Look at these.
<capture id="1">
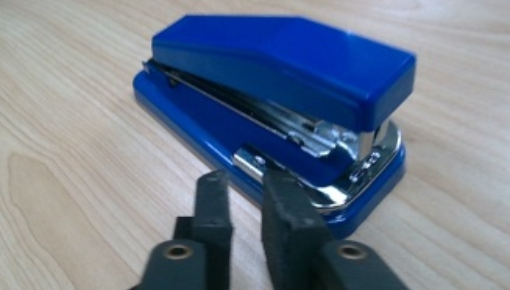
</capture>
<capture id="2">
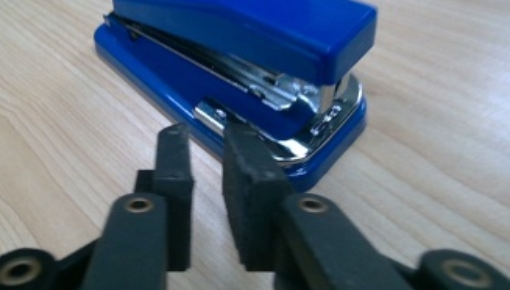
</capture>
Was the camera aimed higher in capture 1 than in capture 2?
yes
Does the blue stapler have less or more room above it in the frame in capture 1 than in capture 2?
more
